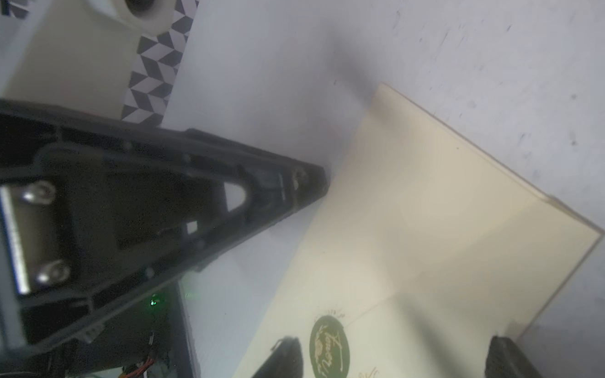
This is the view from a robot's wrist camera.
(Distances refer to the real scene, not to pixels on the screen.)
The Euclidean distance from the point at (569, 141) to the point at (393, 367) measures 10.2 cm.
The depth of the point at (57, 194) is 11.8 cm.
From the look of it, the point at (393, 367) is 12.1 cm from the camera.
